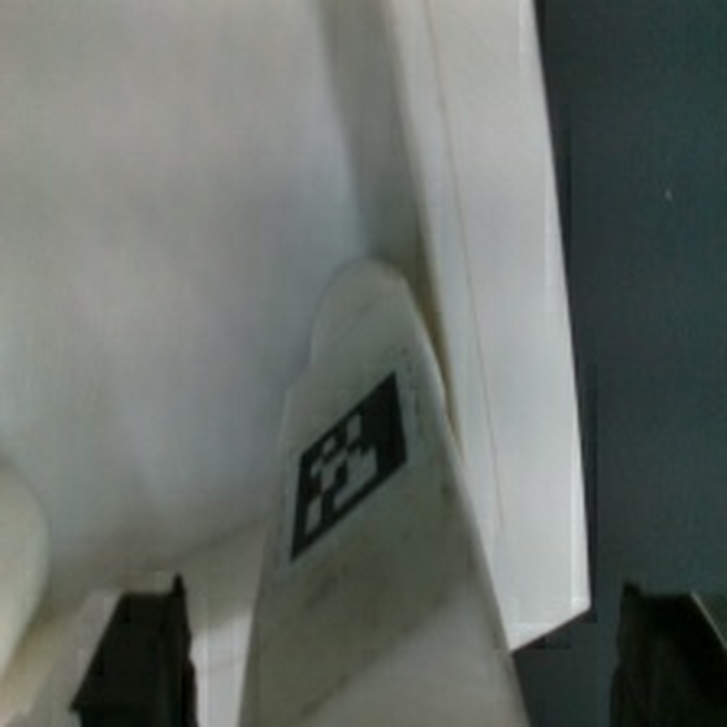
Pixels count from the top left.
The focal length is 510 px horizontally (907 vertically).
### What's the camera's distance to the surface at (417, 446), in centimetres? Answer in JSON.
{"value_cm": 8.0}

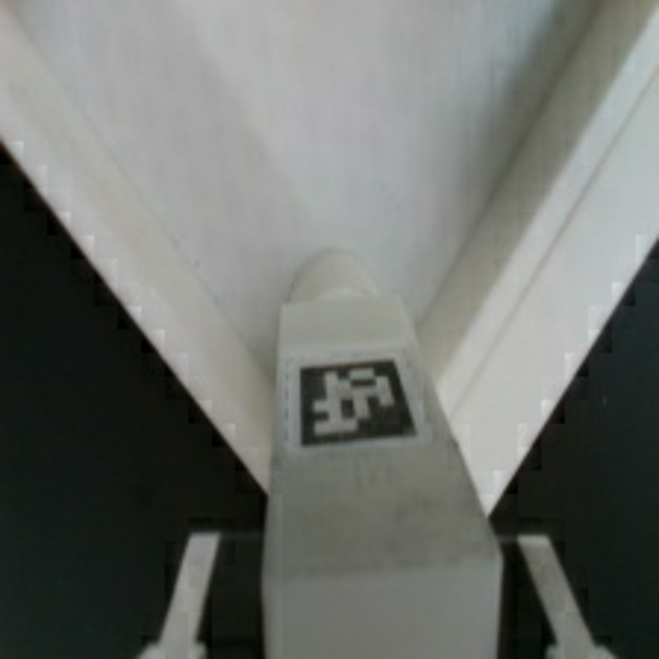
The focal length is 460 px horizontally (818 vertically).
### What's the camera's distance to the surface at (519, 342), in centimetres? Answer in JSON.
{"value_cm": 12.6}

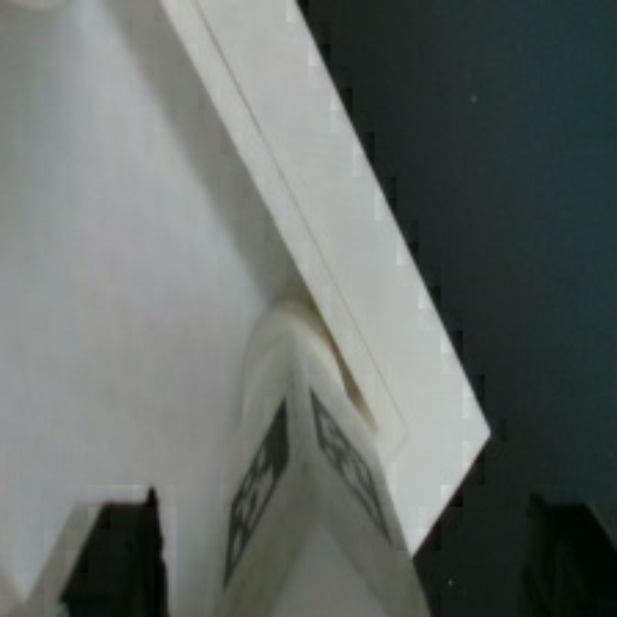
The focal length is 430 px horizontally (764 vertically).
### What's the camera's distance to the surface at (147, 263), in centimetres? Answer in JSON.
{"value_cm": 15.2}

